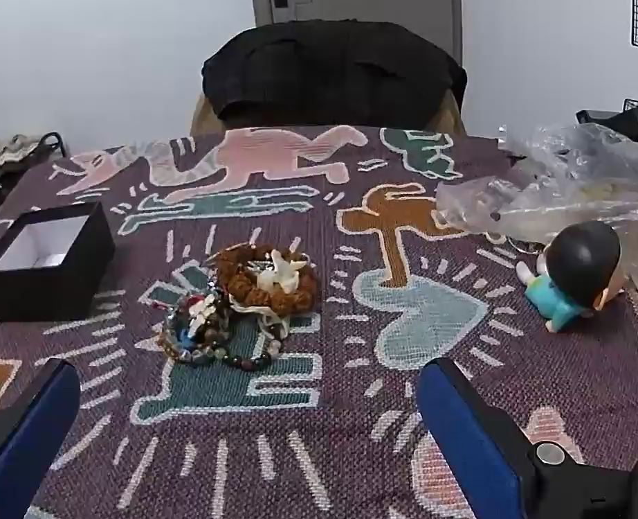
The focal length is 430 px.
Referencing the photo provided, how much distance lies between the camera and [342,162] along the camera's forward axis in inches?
22.05

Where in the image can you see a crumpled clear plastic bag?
(580, 190)

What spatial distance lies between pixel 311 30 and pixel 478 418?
2.706 feet

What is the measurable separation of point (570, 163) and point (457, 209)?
14.9cm

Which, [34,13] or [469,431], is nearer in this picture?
[469,431]

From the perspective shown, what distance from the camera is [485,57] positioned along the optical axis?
143.3 cm

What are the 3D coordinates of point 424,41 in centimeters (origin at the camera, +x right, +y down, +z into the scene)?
(21.7, -40.9, 72.7)

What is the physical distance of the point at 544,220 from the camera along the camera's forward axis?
1.077 ft

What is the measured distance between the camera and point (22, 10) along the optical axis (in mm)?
1341

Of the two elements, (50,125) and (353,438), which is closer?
(353,438)

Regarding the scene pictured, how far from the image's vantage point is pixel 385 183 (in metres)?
0.509

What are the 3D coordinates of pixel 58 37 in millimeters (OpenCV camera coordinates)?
(-1127, -1004, 1453)

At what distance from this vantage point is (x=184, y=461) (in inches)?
8.97

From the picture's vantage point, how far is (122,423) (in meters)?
0.248

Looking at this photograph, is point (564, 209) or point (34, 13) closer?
point (564, 209)

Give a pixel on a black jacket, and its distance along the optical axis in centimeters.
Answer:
(334, 75), 73.5 centimeters

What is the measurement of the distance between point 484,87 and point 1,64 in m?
2.186

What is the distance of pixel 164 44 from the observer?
155.6 centimetres

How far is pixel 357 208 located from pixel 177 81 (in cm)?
153.7
